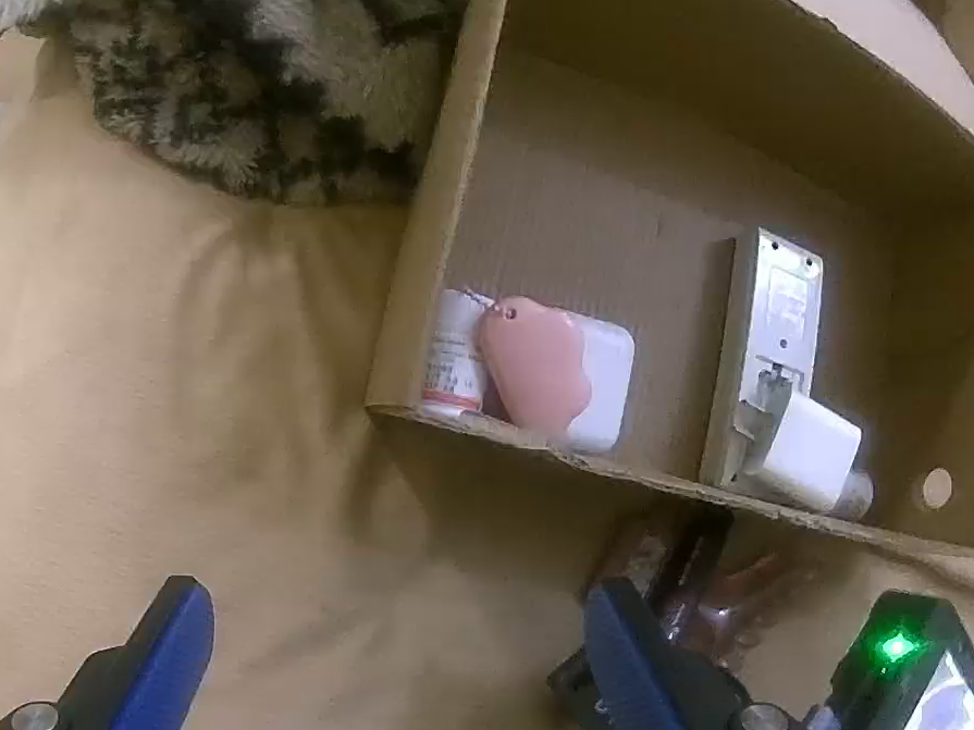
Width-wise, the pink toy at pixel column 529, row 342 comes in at 1.4 inches.
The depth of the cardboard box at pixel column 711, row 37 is 8.7 inches.
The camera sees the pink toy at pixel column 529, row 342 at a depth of 9.3 inches.
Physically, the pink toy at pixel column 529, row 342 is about 2.1 inches in length.
